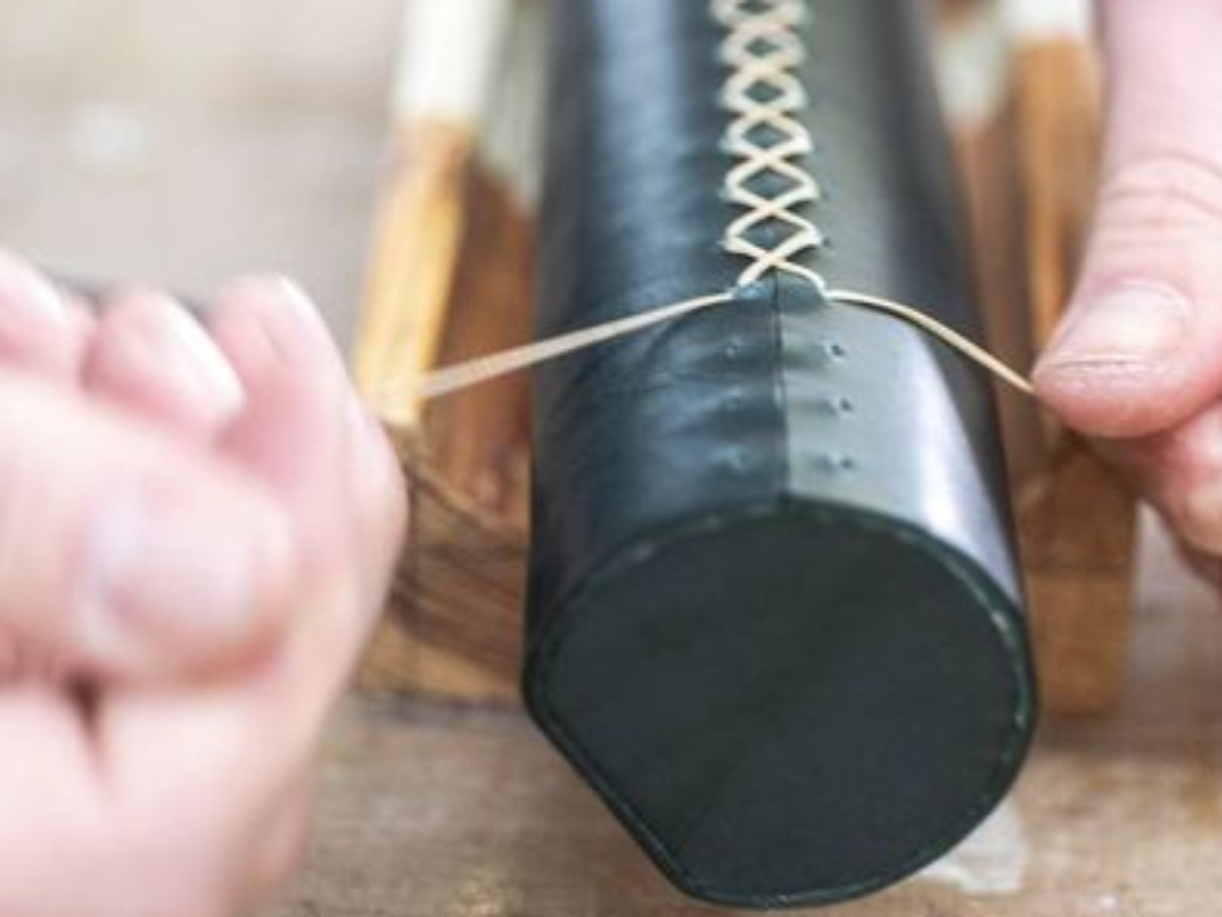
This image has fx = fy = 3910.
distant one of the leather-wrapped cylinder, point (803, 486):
The leather-wrapped cylinder.
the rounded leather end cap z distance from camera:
0.477 m.
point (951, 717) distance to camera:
0.481 m.
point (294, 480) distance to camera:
0.464 m.
